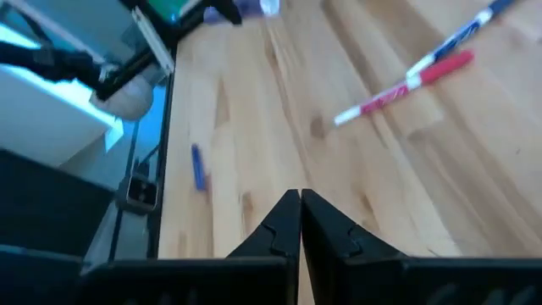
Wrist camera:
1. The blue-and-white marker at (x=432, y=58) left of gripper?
no
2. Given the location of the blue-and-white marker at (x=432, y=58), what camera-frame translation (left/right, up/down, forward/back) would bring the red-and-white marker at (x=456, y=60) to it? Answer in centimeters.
left by 1.3 cm, up by 0.6 cm, forward by 1.5 cm
